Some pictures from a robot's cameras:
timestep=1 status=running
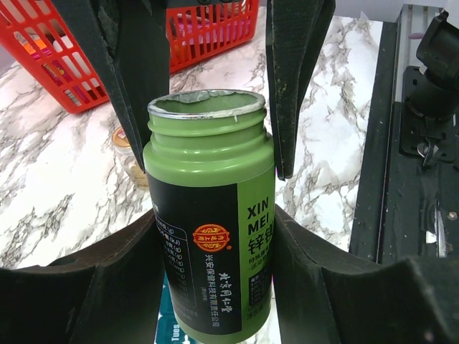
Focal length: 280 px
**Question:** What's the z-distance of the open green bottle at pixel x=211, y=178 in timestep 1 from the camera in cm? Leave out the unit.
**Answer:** 8.5

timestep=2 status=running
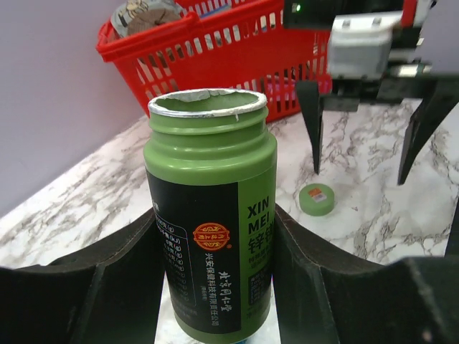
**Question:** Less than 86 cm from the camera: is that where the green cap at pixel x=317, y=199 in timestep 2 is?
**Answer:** Yes

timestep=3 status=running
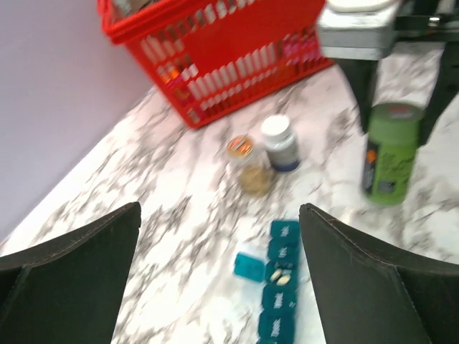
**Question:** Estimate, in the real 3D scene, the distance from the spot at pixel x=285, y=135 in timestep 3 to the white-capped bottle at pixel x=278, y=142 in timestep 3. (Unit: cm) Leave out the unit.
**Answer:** 1.4

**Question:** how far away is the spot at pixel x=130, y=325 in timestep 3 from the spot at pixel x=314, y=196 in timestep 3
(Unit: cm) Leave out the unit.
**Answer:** 30.9

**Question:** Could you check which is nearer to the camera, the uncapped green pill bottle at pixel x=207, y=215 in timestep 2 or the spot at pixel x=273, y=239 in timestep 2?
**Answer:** uncapped green pill bottle at pixel x=207, y=215 in timestep 2

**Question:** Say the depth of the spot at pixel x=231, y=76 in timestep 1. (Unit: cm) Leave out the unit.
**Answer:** 51.6

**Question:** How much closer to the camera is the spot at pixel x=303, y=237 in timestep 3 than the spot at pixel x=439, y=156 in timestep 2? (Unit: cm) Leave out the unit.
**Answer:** 28.2

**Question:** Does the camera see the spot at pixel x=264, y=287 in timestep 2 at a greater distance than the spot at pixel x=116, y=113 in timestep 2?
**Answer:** No

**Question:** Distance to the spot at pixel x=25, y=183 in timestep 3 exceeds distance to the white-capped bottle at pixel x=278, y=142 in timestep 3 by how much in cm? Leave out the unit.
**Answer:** 18.2

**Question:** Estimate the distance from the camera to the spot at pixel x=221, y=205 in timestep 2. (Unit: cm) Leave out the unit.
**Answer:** 9.0

